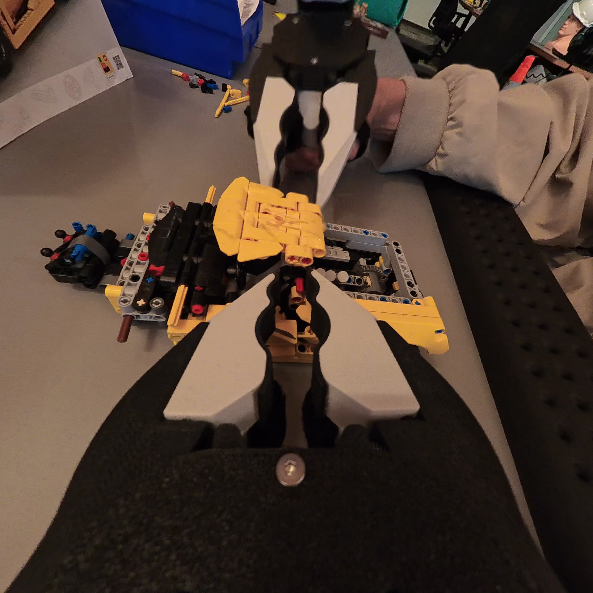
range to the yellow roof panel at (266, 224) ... 138 millimetres.
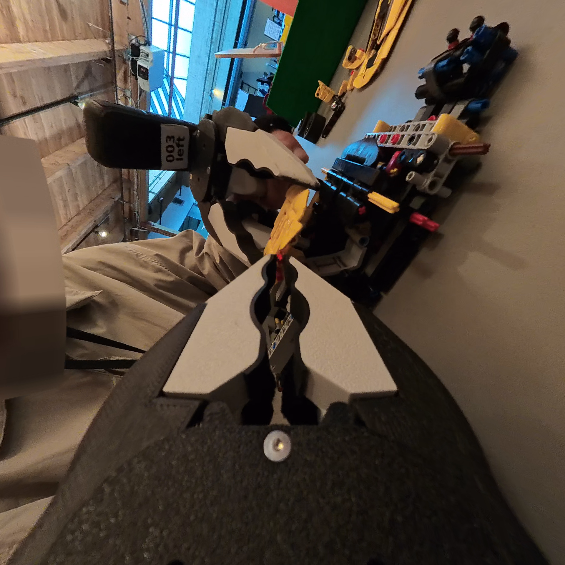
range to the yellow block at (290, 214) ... 152 millimetres.
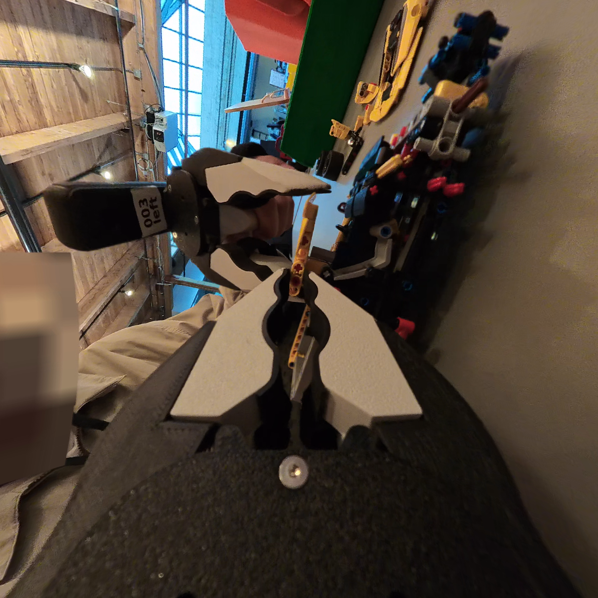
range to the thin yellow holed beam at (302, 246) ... 143 millimetres.
